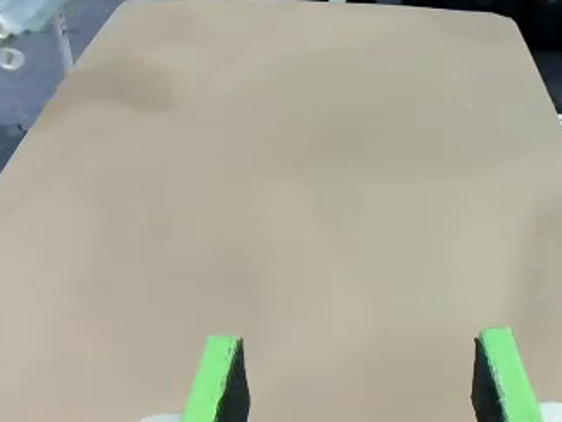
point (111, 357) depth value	44.9 cm
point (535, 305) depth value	47.1 cm
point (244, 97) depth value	70.3 cm
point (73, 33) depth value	283.3 cm
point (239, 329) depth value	46.5 cm
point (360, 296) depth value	48.7 cm
